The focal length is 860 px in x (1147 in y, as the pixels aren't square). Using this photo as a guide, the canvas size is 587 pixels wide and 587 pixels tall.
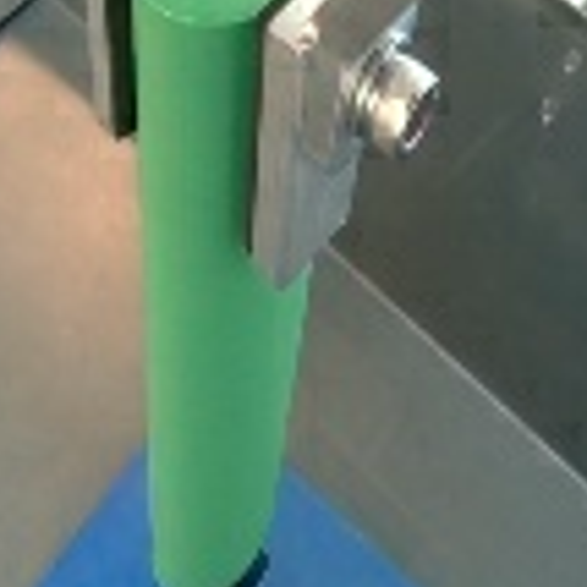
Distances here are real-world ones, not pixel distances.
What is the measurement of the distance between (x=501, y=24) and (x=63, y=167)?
256mm

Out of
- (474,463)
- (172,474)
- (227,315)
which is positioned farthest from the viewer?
(474,463)

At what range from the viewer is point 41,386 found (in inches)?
17.37

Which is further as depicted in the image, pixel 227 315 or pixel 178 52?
pixel 227 315

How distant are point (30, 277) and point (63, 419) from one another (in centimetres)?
7.3

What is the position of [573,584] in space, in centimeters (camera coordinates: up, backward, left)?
(-10.6, -43.1, -13.3)

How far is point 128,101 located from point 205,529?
0.09 m

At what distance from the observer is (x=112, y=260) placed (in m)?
0.48

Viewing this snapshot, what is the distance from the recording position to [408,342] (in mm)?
482

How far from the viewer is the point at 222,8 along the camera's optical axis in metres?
0.12

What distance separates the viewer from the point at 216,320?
0.16 metres

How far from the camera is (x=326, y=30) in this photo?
111mm

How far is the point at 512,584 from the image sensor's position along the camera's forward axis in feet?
1.40

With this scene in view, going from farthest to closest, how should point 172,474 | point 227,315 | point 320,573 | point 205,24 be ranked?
point 320,573, point 172,474, point 227,315, point 205,24

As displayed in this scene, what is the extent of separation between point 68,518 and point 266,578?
11.2 centimetres

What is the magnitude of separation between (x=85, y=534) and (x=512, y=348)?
9.09 inches

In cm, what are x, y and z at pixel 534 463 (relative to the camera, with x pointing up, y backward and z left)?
(-6.6, -45.9, -12.2)

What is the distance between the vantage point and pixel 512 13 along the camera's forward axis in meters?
0.40

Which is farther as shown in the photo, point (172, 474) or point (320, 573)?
point (320, 573)

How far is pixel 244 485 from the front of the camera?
19.6 cm

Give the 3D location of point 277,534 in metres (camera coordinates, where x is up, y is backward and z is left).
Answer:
(-0.078, -0.369, 0.008)

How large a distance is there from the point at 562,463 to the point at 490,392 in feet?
0.14
